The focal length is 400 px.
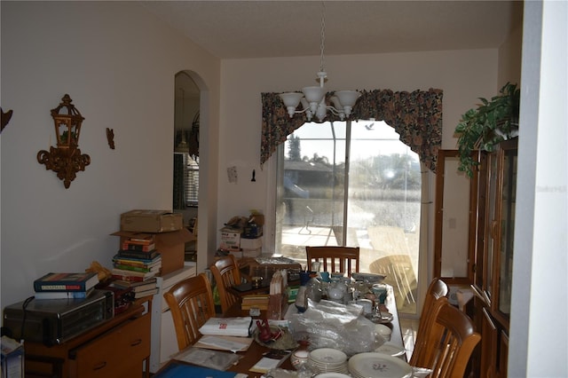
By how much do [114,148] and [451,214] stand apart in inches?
134

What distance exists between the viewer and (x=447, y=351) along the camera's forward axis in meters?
1.55

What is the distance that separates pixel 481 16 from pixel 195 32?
2.59 metres

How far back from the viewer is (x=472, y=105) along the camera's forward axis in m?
4.28

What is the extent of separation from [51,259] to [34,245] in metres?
0.17

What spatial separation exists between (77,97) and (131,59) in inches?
27.7

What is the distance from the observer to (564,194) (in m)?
0.48

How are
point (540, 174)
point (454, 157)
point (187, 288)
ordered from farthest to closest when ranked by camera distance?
point (454, 157) > point (187, 288) > point (540, 174)

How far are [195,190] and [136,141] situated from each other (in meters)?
4.00

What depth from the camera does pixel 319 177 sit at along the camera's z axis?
4.76 metres

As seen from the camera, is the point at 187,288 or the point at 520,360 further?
the point at 187,288

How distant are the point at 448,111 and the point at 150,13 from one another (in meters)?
3.12

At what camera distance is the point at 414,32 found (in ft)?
12.5

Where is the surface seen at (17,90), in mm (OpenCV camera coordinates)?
(-1430, -526, 2158)

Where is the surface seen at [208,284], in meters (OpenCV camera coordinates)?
(-0.42, 0.52, 2.21)

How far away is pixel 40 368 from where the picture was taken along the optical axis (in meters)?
1.99

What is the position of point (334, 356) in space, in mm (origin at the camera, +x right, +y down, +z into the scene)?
(198, 660, 1589)

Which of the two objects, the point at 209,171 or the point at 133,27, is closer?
the point at 133,27

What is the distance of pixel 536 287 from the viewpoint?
0.49 meters

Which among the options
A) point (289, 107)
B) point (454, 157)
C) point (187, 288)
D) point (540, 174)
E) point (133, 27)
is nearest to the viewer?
point (540, 174)

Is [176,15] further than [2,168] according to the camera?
Yes

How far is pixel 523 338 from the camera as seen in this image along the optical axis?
0.51 m

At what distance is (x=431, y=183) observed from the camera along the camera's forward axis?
436cm
